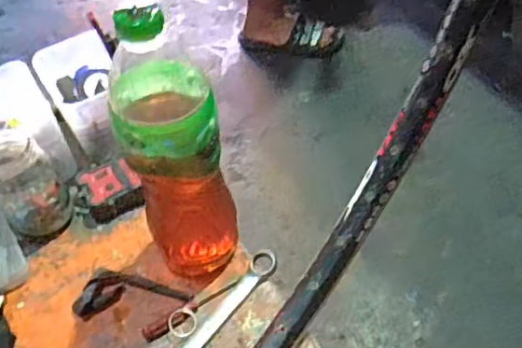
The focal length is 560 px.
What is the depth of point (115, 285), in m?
0.52
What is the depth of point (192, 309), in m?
0.52
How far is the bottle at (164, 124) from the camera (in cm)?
48.2
